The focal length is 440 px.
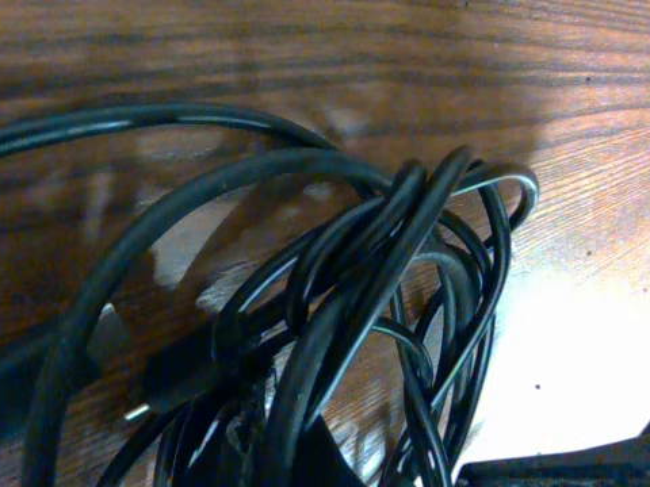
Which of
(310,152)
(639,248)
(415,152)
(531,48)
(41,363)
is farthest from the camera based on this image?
(639,248)

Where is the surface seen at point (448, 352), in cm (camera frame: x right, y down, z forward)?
(3.3, 2.9, 12.2)

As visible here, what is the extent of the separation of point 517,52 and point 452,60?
3.0 centimetres

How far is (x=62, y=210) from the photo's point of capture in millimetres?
62

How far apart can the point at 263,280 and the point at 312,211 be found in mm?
19

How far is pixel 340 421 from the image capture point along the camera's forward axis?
0.405ft

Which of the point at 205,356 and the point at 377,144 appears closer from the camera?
the point at 205,356

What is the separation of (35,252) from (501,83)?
12.2cm

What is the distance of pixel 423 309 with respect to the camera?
0.430 feet

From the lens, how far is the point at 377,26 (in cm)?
9.3

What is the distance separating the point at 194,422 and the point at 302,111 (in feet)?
0.214

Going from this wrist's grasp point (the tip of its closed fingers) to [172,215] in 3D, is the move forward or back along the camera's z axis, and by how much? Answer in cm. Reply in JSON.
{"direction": "back", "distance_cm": 2.4}

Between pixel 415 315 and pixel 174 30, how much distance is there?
0.316 ft

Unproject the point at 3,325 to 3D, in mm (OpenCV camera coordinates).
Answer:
(-48, 12, 61)

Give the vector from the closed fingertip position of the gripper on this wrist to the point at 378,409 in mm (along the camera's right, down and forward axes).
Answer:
(26, 16, 39)

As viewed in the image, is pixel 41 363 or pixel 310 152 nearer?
pixel 41 363

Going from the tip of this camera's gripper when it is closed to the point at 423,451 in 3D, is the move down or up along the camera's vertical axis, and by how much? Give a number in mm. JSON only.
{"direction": "down", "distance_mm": 24}

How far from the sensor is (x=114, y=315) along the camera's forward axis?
7.0 cm

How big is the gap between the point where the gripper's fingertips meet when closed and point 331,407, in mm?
29

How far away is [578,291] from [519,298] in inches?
2.36

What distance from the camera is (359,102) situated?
3.75 inches

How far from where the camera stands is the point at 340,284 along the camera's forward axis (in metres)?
0.078

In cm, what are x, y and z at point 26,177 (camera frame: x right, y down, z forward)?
(-4.2, -0.9, 5.8)

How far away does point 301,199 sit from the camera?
0.091 m

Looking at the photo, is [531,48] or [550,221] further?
[550,221]

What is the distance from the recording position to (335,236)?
3.28 inches

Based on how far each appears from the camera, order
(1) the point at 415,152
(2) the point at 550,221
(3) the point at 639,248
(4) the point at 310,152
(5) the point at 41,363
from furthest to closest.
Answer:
(3) the point at 639,248, (2) the point at 550,221, (1) the point at 415,152, (4) the point at 310,152, (5) the point at 41,363
